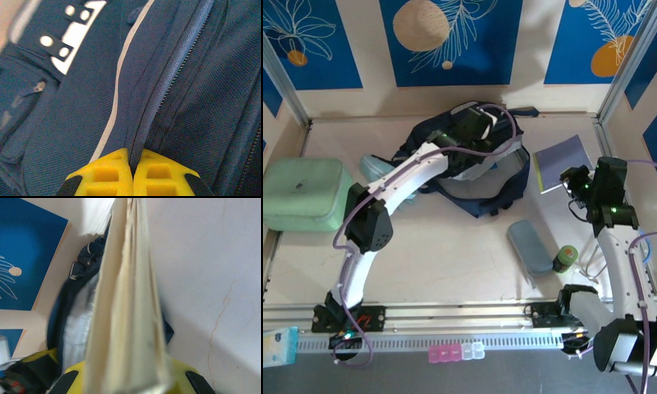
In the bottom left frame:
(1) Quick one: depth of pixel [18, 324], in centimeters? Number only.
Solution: 68.8
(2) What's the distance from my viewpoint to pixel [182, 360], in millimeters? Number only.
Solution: 296
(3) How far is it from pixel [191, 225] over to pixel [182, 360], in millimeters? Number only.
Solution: 262
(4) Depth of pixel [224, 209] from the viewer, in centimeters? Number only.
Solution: 27.5
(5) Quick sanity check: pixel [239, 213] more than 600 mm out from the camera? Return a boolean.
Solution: False
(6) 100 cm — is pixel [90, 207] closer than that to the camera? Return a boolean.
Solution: True
